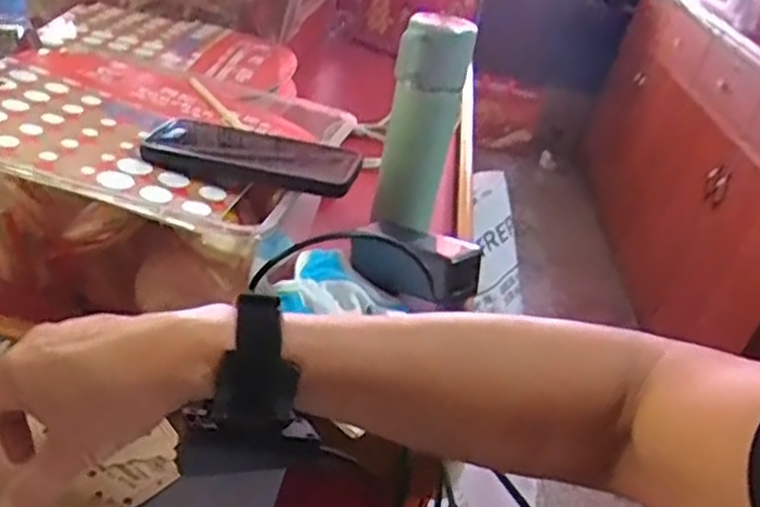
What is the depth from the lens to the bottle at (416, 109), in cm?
78.9
